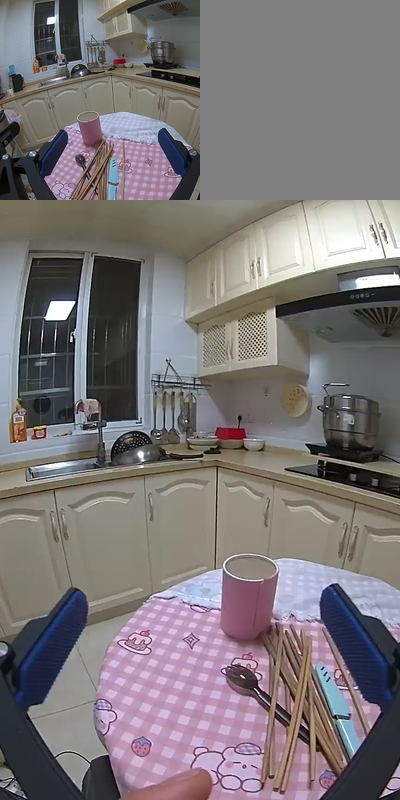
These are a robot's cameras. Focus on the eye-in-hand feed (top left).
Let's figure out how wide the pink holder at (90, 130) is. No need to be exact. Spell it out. eight centimetres
